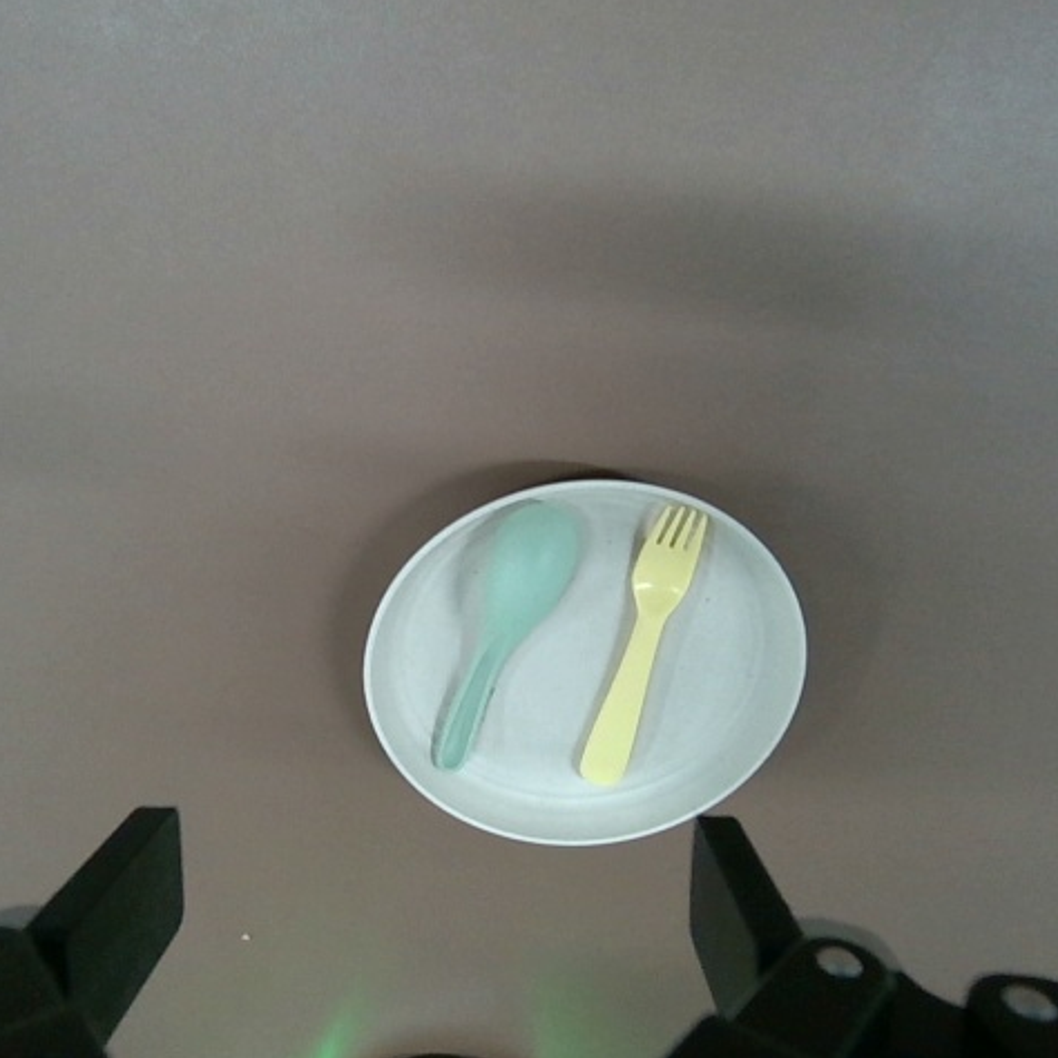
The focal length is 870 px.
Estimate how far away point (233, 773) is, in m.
0.442
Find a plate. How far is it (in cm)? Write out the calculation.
Pixel: (726, 681)
Edges: (364, 662), (804, 662)
Size in pixels = 804 - 364 = 440 px
Actual size ~ 19.8 cm
Depth = focal length * actual size / size in pixels = 870 * 19.8 / 440 = 39.1 cm
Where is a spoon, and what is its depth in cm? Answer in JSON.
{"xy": [534, 559], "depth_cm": 36.3}
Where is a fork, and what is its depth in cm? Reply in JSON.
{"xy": [661, 572], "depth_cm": 38.3}
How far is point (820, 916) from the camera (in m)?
0.496
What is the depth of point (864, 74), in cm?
30.6
